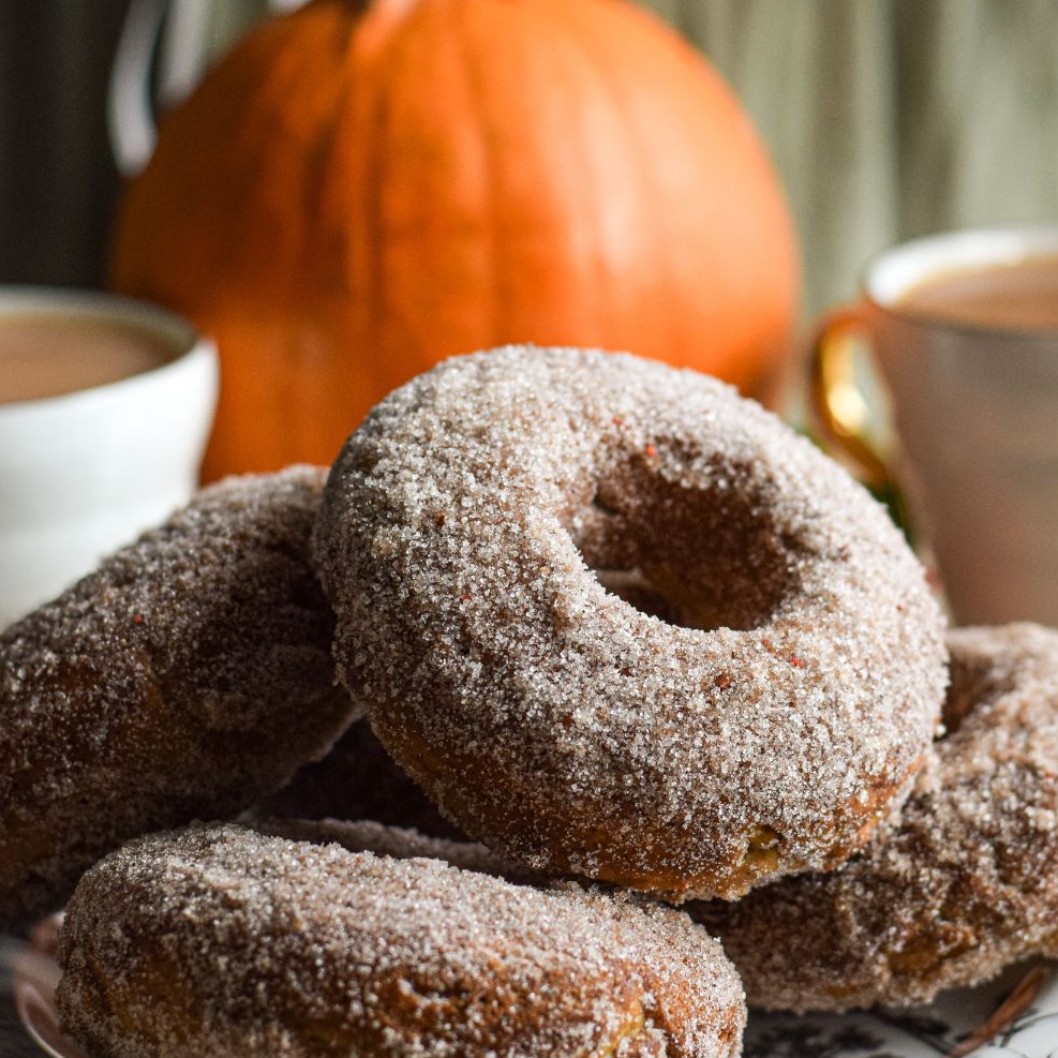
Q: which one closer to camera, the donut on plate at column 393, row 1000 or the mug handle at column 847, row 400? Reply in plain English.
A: Of the donut on plate at column 393, row 1000 and the mug handle at column 847, row 400, the lower depth value goes to the donut on plate.
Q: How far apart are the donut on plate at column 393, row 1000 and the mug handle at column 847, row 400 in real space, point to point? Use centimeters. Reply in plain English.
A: The distance of the donut on plate at column 393, row 1000 from the mug handle at column 847, row 400 is about 23.4 cm.
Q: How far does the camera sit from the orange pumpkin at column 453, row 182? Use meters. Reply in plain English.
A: From where the picture was taken, the orange pumpkin at column 453, row 182 is about 0.548 m away.
